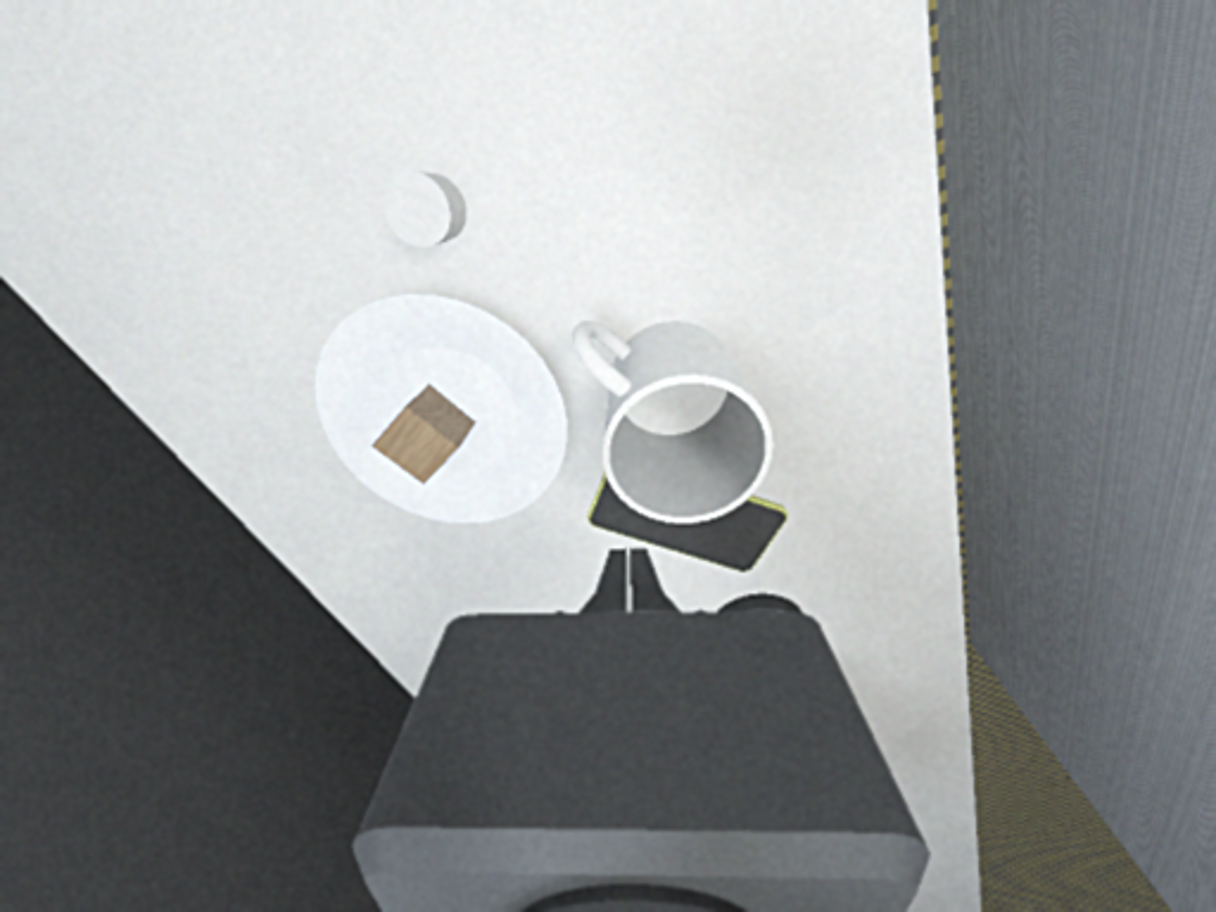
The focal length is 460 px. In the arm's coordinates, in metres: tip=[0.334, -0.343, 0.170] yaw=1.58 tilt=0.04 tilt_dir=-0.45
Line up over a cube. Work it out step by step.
Cube: pixel (423, 433)
Spot straight below the gripper: (629, 380)
Error right in the picture ≈ -0.132 m
Error up in the picture ≈ -0.017 m
Picture right, in the arm's axes = (cos(yaw), sin(yaw)) = (cos(1.58), sin(1.58)) = (-0.009, 1.000)
Picture up, in the arm's axes = (-sin(yaw), cos(yaw)) = (-1.000, -0.009)
Move = error right · picture right + error up · picture up = -0.132 · (-0.009, 1.000) + (-0.017) · (-1.000, -0.009) = (0.018, -0.132) m
Goal = tip + move = (0.334, -0.343) + (0.018, -0.132) = (0.352, -0.475) m
Distance to move = √(0.018² + (-0.132)²) = 0.133 m
Already lined up (within 0.02 m)? 0.133 ≥ 0.02, so no
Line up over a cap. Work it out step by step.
Cap: pixel (423, 207)
Spot straight below the gripper: (629, 380)
Error right in the picture ≈ -0.108 m
Error up in the picture ≈ 0.110 m
Picture right, in the arm's axes = (cos(yaw), sin(yaw)) = (cos(1.58), sin(1.58)) = (-0.009, 1.000)
Picture up, in the arm's axes = (-sin(yaw), cos(yaw)) = (-1.000, -0.009)
Move = error right · picture right + error up · picture up = -0.108 · (-0.009, 1.000) + 0.110 · (-1.000, -0.009) = (-0.109, -0.109) m
Goal = tip + move = (0.334, -0.343) + (-0.109, -0.109) = (0.225, -0.452) m
Distance to move = √((-0.109)² + (-0.109)²) = 0.154 m
Already lined up (within 0.02 m)? 0.154 ≥ 0.02, so no
